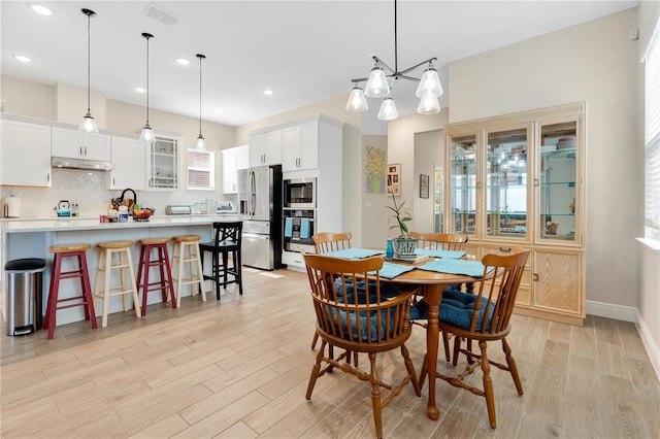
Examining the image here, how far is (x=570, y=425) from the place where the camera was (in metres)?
1.60

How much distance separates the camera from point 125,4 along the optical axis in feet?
9.56

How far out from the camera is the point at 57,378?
6.64 feet

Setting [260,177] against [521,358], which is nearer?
[521,358]

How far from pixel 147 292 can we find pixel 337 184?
3116 mm

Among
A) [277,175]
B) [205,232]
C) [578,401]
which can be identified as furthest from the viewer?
[277,175]

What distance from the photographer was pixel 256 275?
5.02 m

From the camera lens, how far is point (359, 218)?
5.16m

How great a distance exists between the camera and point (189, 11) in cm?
301

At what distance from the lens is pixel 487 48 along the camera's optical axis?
3.65 meters

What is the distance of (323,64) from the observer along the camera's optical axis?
409 centimetres

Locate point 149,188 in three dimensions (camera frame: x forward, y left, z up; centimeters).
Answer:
(560, 326, 57)

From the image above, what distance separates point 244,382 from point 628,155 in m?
3.92

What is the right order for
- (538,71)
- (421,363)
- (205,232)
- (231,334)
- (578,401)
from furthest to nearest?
1. (205,232)
2. (538,71)
3. (231,334)
4. (421,363)
5. (578,401)

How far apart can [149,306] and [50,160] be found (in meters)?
2.93

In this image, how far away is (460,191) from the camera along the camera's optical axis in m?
3.67

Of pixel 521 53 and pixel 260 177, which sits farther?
pixel 260 177

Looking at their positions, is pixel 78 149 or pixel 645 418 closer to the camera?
pixel 645 418

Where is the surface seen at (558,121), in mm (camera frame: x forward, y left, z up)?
(2979, -2188, 944)

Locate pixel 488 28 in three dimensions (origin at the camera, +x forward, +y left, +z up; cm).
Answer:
(323, -165, 199)

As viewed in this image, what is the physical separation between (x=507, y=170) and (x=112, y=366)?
3.98 meters

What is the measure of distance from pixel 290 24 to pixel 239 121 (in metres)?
3.99

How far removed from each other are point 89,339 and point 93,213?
3404mm
